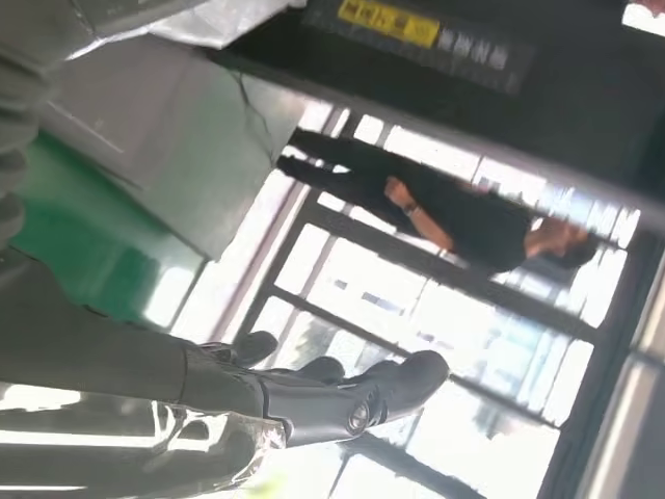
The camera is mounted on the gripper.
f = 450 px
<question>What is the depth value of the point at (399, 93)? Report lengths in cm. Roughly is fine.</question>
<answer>37 centimetres</answer>
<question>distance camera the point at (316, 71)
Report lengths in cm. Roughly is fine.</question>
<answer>39 centimetres</answer>
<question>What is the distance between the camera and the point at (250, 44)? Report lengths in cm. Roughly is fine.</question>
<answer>40 centimetres</answer>
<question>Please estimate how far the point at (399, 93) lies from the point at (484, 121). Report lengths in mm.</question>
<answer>72 millimetres</answer>
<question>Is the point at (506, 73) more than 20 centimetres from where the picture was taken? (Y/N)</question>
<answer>Y</answer>
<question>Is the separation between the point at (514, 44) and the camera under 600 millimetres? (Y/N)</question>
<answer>Y</answer>
